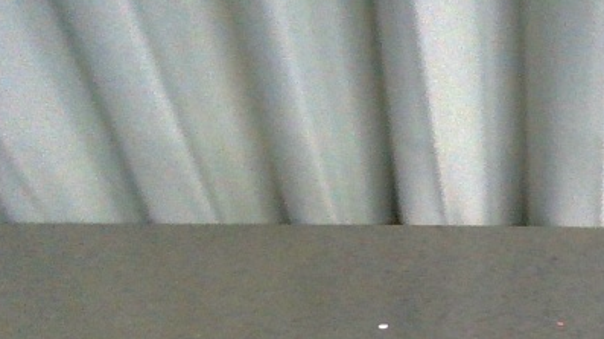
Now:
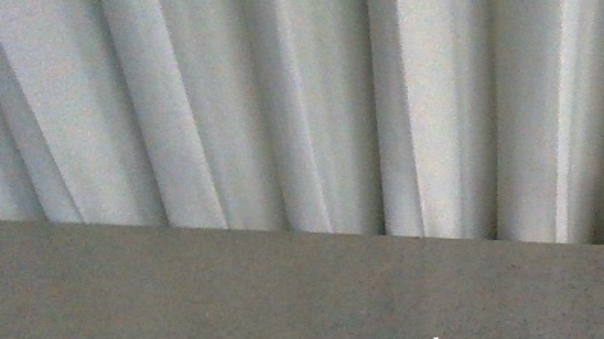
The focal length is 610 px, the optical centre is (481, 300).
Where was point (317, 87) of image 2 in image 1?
[317, 68]
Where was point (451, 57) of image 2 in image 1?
[476, 28]
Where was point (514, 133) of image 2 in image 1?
[553, 117]
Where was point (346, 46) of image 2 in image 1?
[350, 18]
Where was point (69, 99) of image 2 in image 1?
[24, 89]
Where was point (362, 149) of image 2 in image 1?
[373, 140]
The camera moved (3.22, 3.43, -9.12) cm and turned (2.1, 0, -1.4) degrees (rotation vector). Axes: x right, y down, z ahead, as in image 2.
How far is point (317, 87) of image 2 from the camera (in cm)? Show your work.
Same point in image 1: (317, 68)
Lens distortion: small
Without the rotation = (317, 68) rotated by (-2.1, 0, 1.4) degrees = (325, 89)
Shift in x = 325 - 317 = 8 px, too small to triangulate
Depth by eye ≈ 62.7 cm
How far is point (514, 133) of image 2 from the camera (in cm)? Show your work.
Same point in image 1: (553, 117)
Lens distortion: small
Without the rotation = (553, 117) rotated by (-2.1, 0, 1.4) degrees = (556, 143)
Shift in x = 556 - 514 = 42 px
Pixels from centre = 556 - 481 = 75 px
Depth = (focal length · move right - pixels from centre · move ahead) / shift = (610 · 3.22 - 75 · (-9.12)) / 42 = (1964.2 - (-684)) / 42 = 2648.2 / 42 = 63.1 cm
